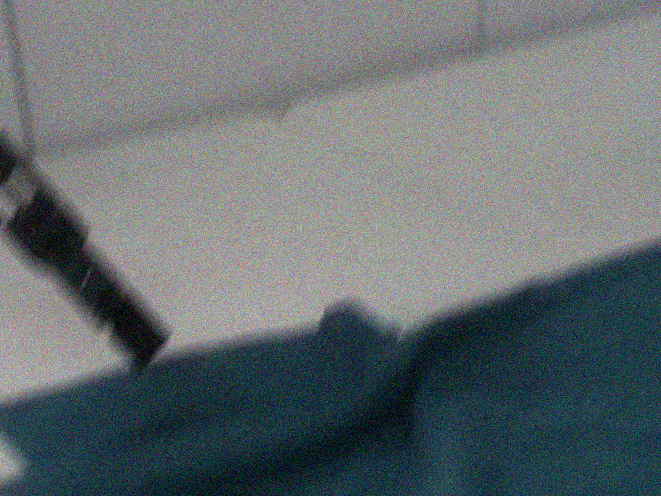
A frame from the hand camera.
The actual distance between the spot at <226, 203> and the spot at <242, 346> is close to 19.4 cm.
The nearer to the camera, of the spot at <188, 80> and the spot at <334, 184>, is the spot at <334, 184>.
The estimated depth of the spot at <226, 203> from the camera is 78.1 cm.
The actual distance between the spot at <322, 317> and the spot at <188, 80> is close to 36.4 cm.
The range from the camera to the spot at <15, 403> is 57.1 cm.
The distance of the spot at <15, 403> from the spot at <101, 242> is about 18.0 cm.
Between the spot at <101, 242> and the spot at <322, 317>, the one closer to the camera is the spot at <322, 317>.
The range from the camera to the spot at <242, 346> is 60.3 cm.
